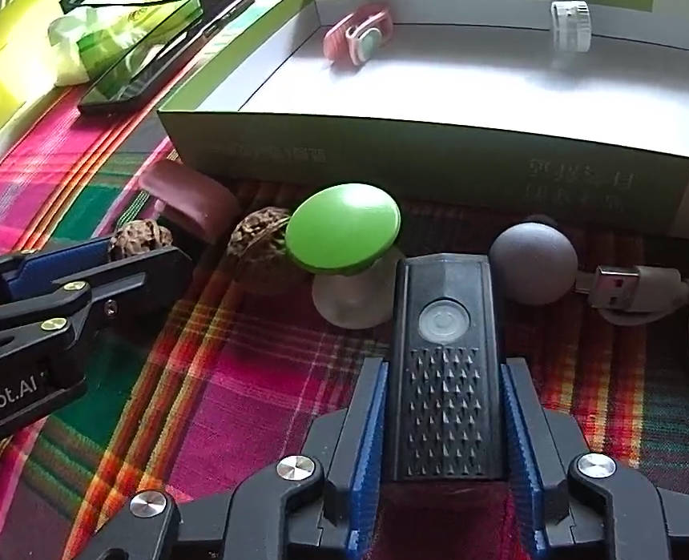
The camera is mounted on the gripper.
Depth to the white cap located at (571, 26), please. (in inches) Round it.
8in
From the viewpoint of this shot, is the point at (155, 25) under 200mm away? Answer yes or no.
no
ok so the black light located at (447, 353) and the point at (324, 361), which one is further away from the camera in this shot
the point at (324, 361)
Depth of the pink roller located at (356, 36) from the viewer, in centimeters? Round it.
23cm
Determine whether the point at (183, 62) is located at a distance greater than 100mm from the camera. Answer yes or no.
yes
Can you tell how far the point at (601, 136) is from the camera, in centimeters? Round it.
17cm
